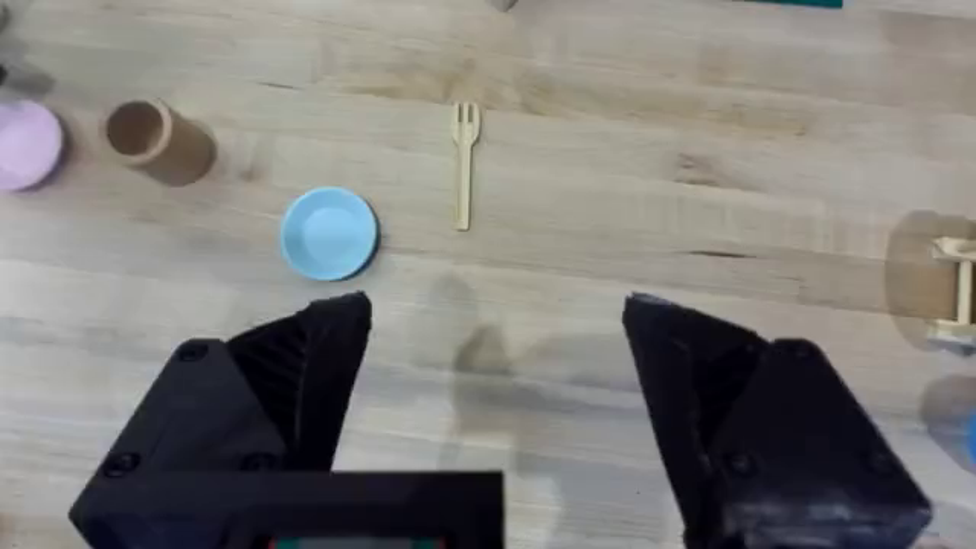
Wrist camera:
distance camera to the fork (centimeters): 47.7
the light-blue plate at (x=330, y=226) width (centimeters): 8.0
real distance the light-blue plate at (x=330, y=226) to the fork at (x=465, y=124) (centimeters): 14.4
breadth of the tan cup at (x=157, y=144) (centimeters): 5.1
